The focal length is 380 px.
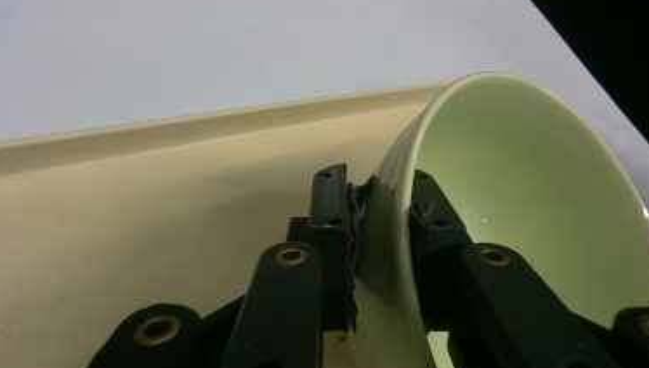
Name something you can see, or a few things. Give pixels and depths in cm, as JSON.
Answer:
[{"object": "green bowl", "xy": [530, 186], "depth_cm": 17.9}]

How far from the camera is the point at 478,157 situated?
18.0cm

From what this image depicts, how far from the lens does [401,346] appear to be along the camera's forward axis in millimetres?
79

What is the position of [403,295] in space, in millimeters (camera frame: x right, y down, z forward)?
(16, 23, 77)

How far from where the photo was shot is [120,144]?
157 millimetres

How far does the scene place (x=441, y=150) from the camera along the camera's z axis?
17.5 centimetres

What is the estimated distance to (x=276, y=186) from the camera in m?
0.182

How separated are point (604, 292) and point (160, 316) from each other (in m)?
0.181

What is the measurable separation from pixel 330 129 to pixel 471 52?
0.201 metres

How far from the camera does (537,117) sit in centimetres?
16.3

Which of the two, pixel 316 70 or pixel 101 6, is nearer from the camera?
pixel 101 6

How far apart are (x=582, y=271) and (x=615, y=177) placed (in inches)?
1.75

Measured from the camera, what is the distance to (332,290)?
3.14 inches

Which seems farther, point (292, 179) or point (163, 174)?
point (292, 179)

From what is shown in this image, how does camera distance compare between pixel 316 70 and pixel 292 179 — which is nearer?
pixel 292 179

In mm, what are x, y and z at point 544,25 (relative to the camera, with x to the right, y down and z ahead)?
(268, -194, 451)

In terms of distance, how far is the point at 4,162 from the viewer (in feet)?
0.447

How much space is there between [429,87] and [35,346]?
0.809 feet
